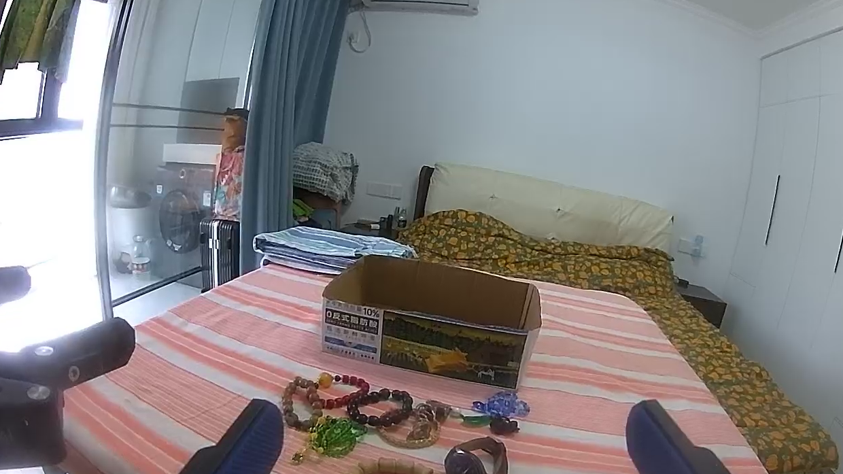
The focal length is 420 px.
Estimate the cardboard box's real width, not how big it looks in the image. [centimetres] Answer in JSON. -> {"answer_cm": 28.0}
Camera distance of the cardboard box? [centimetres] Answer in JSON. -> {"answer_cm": 51.9}
